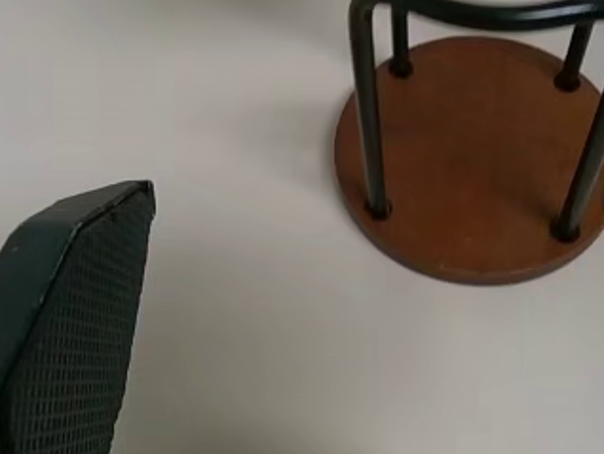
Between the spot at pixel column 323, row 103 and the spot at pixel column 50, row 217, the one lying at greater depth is the spot at pixel column 323, row 103.
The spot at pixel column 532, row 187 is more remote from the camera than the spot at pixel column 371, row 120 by 5 cm.
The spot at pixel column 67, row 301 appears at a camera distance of 7 cm.
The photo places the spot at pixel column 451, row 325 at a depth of 25 cm.
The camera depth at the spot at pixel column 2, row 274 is 7 cm.
